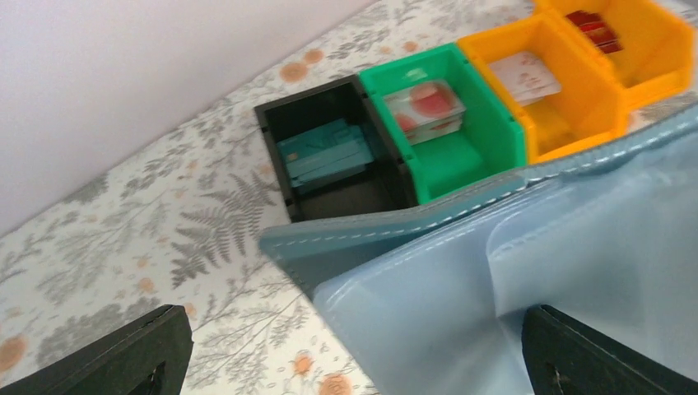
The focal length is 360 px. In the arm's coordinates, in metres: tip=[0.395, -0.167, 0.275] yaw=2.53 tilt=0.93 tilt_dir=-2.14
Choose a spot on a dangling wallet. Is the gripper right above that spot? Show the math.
Dangling wallet: pixel (512, 288)
Spot straight below the gripper: (375, 370)
Offset right in the picture ≈ 0.039 m
Offset up in the picture ≈ 0.007 m
Picture right, in the arm's axes = (cos(yaw), sin(yaw)) = (cos(2.53), sin(2.53)) = (-0.819, 0.574)
Picture up, in the arm's axes = (-sin(yaw), cos(yaw)) = (-0.574, -0.819)
Move = offset right * picture right + offset up * picture up = 0.039 * (-0.819, 0.574) + 0.007 * (-0.574, -0.819) = (-0.036, 0.017) m
New position = tip + move = (0.395, -0.167) + (-0.036, 0.017) = (0.359, -0.150) m
Distance to move = sqrt((-0.036)^2 + 0.017^2) = 0.040 m
Lined up (within 0.02 m)? 0.040 >= 0.02, so no
